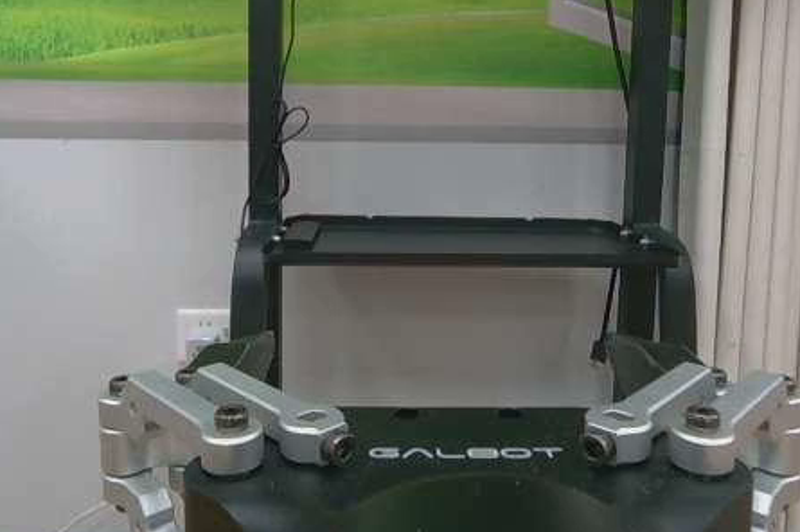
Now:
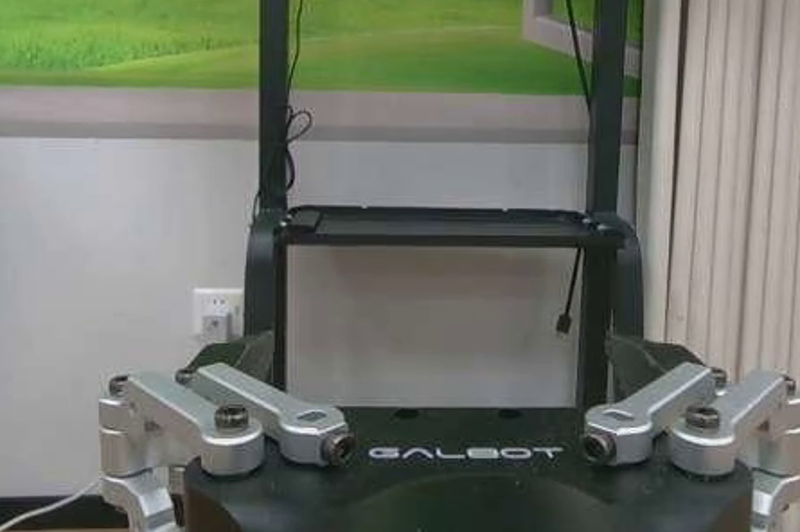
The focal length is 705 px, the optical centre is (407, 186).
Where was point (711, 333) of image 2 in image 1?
[767, 361]
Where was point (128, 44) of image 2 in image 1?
[100, 31]
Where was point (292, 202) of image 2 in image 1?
[286, 211]
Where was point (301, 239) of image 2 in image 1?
[297, 258]
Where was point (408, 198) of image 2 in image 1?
[420, 206]
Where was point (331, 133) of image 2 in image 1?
[331, 133]
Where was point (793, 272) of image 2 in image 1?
out of view
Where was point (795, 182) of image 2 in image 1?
out of view
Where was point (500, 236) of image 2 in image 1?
[531, 254]
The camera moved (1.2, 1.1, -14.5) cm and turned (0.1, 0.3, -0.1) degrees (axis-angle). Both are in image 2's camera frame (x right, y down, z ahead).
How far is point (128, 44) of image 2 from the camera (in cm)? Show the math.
Same point in image 1: (100, 31)
Lens distortion: small
With the camera's turn undone = (100, 31) rotated by (-0.1, -0.3, 0.1) degrees = (96, 31)
Disparity in x = 96 - 128 = -32 px
Pixels from centre = 96 - 407 = -311 px
Depth = (focal length * move right - pixels from centre * move ahead) / disparity = (705 * 1.2 - (-311) * (-14.5)) / (-32) = (846 - 4509.5) / (-32) = -3663.5 / (-32) = 114.5 cm
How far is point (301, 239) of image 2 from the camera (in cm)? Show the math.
Same point in image 1: (297, 258)
Lens distortion: small
With the camera's turn undone = (297, 258) rotated by (-0.1, -0.3, 0.1) degrees = (293, 259)
Disparity in y = 259 - 239 = 20 px
Pixels from centre = 259 - 186 = 73 px
Depth = (focal length * move down - pixels from centre * move ahead) / disparity = (705 * 1.1 - 73 * (-14.5)) / 20 = (775.5 - (-1058.5)) / 20 = 1834 / 20 = 91.7 cm
